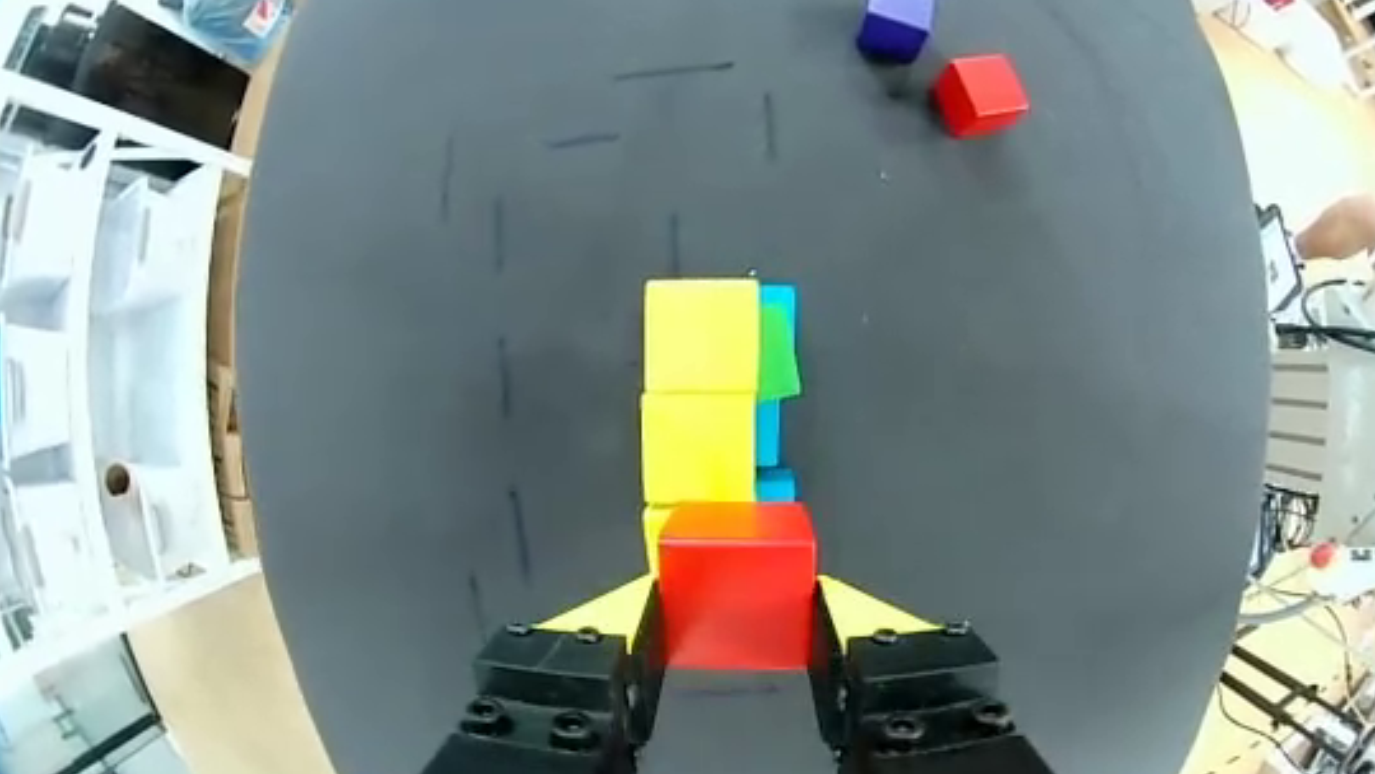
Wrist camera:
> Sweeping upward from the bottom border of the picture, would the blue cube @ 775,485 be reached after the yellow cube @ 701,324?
no
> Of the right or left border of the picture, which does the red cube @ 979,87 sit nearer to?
right
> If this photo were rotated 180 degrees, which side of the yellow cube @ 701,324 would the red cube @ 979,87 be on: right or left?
left
